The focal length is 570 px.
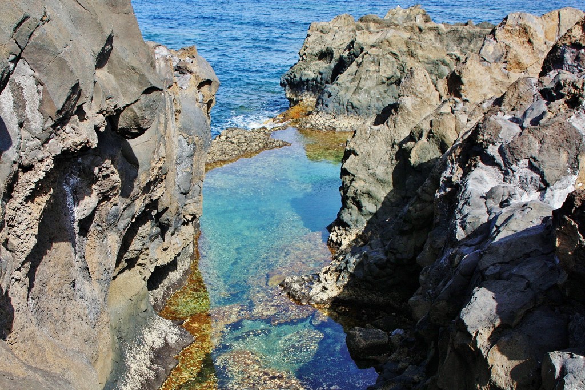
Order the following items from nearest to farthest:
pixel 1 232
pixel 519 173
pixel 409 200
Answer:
pixel 1 232 < pixel 519 173 < pixel 409 200

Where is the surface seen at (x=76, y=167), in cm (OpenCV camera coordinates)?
(-308, -39, 818)

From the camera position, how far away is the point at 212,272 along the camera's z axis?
15.5 meters

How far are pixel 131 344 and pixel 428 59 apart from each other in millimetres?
21983

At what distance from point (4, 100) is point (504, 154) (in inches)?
303

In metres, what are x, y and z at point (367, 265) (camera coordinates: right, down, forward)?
(1.80, 1.69, 13.80)

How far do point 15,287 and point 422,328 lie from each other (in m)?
6.05

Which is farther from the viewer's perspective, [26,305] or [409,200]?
[409,200]

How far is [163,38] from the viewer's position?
53188mm

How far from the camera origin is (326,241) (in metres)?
17.4

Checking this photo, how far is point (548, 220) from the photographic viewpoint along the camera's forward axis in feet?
25.5

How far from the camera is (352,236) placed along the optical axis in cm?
1666

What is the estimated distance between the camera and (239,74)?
45.3 m

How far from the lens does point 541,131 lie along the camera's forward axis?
31.3 ft

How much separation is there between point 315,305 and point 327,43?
24.4 metres

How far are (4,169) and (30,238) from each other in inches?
47.4

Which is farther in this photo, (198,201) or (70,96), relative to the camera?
(198,201)

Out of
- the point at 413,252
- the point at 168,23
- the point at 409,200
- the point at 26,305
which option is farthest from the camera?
the point at 168,23

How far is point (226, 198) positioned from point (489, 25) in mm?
20137

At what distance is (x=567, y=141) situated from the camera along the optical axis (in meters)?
9.32

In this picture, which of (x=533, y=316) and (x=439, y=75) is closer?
(x=533, y=316)

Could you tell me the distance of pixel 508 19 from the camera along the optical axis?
15.8 meters

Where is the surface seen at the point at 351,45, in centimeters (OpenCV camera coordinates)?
(327, -825, 3181)
